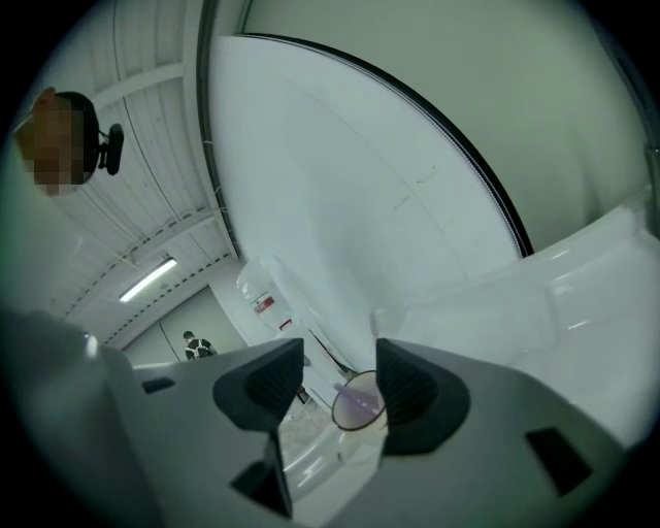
range to the spot at [292, 218] (centimetres): 62.3
d(the spot at [397, 225], the spot at [264, 136]) (centimetres): 58.6
the spot at [308, 352] depth (from camera) (centimetres): 105.5
larger camera distance the spot at [190, 252] or the spot at [397, 225]: spot at [190, 252]
